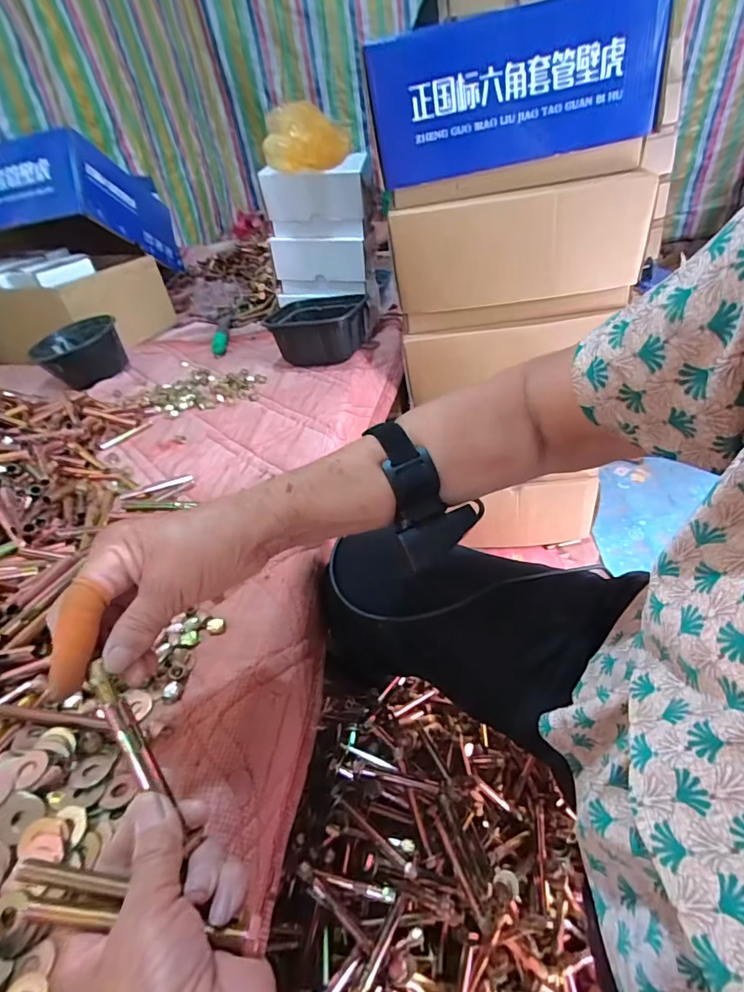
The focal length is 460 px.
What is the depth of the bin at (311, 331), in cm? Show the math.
Edge pixels: (265, 325), (369, 316)
Real size ≈ 19.2 cm
Size in pixels = √((369 − 265)² + (325 − 316)²) = 104 px
Distance = focal length × real size ÷ size in pixels = 460 × 19.2 ÷ 104 = 84.9 cm
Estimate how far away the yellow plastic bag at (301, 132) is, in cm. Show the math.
Edge pixels: (262, 144), (351, 144)
Real size ≈ 14.7 cm
Size in pixels = 351 − 262 = 89 px
Distance = focal length × real size ÷ size in pixels = 460 × 14.7 ÷ 89 = 76.0 cm
